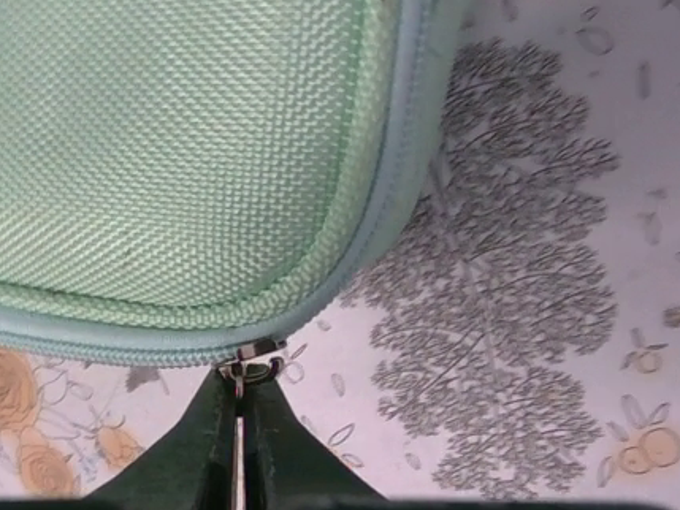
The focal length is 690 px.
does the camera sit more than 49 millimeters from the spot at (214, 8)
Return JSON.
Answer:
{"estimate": true}
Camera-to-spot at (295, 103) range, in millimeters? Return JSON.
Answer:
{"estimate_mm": 101}
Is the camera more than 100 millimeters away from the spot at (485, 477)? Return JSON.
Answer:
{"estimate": true}
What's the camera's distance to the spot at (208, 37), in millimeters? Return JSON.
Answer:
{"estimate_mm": 101}
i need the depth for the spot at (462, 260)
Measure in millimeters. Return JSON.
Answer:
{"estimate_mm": 199}
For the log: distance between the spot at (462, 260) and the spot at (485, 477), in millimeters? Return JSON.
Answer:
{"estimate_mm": 67}
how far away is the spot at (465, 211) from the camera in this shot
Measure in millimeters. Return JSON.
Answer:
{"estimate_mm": 197}
